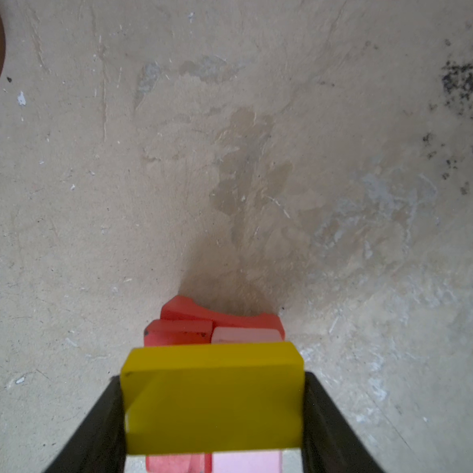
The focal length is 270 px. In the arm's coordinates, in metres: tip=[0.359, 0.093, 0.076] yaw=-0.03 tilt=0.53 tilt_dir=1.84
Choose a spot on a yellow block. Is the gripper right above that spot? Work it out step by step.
Yellow block: at (206, 397)
Spot straight below the gripper: (204, 393)
Offset right in the picture ≈ 0.005 m
Offset up in the picture ≈ 0.011 m
Picture right, in the arm's axes = (cos(yaw), sin(yaw)) = (cos(-0.03), sin(-0.03)) = (1.000, -0.030)
Picture up, in the arm's axes = (-sin(yaw), cos(yaw)) = (0.030, 1.000)
Move = offset right × picture right + offset up × picture up = 0.005 × (1.000, -0.030) + 0.011 × (0.030, 1.000) = (0.005, 0.011) m
Target = tip + move = (0.359, 0.093) + (0.005, 0.011) = (0.364, 0.104) m
Length of the move = √(0.005² + 0.011²) = 0.012 m
Lined up (within 0.02 m)? 0.012 < 0.02, so yes
